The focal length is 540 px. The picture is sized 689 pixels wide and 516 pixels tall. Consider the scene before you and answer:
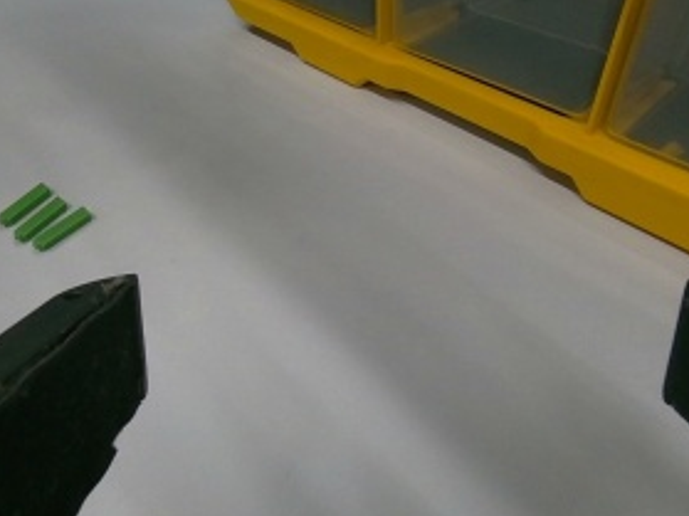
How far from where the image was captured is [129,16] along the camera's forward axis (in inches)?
15.66

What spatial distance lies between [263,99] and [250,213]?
0.095 meters

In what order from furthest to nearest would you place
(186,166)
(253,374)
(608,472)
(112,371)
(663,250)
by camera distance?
1. (186,166)
2. (663,250)
3. (253,374)
4. (608,472)
5. (112,371)

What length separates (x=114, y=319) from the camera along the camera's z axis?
0.258 ft

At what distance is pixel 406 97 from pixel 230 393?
7.35 inches

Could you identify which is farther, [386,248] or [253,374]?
[386,248]

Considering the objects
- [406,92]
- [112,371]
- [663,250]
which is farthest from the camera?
[406,92]

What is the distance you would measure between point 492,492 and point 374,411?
4.0 centimetres

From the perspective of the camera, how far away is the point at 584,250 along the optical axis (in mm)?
202

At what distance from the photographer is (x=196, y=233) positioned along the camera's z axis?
0.745 ft

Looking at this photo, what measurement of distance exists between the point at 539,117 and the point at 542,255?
65mm

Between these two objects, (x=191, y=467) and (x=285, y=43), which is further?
(x=285, y=43)

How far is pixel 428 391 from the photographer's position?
168 millimetres

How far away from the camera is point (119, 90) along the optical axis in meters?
0.321

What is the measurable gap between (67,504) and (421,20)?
25.0 centimetres

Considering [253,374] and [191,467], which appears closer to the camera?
[191,467]

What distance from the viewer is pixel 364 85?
30.1 cm

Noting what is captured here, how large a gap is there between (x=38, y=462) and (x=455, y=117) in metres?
0.247

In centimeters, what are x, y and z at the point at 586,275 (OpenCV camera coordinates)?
(8.8, 0.6, 19.4)

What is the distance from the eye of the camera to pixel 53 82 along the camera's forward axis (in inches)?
13.13

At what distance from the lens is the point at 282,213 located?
0.232m

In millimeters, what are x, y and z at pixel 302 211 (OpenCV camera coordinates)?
(-18, -20, 231)

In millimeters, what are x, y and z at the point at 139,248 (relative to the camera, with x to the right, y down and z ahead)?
(-85, -4, 224)
